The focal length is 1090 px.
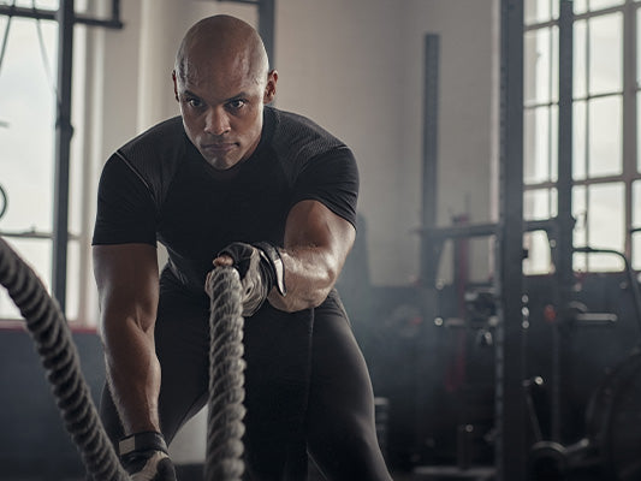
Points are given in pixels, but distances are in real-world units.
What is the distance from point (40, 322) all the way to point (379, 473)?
41.1 inches

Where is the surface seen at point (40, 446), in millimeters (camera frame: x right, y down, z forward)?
(-1457, 1072, 5658)

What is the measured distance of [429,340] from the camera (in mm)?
6286

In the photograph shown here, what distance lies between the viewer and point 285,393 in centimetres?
213

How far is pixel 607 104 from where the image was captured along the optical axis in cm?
672

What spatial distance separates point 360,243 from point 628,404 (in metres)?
2.65

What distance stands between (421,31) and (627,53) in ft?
6.06

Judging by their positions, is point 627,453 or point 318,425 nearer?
point 318,425

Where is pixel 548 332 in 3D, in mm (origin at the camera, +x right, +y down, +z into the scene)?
(1299, 523, 6243)

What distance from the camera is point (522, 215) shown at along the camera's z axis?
3.72 metres

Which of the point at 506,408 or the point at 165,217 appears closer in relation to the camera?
the point at 165,217

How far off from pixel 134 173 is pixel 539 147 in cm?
545

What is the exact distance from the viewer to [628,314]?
19.3ft

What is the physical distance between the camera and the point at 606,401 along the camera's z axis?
4.63 metres

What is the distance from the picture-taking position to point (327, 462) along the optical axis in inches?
81.7

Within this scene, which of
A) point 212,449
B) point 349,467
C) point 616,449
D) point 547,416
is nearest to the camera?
point 212,449

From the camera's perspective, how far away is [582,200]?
6816mm

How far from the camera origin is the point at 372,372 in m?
6.86

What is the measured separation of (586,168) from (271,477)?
5.00 metres

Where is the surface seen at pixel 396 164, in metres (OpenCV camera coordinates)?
(0.56, -0.56, 8.05)

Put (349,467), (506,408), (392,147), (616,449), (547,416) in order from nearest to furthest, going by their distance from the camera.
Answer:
(349,467)
(506,408)
(616,449)
(547,416)
(392,147)

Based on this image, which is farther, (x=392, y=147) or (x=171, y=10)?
(x=392, y=147)

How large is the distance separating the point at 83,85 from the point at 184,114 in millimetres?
4808
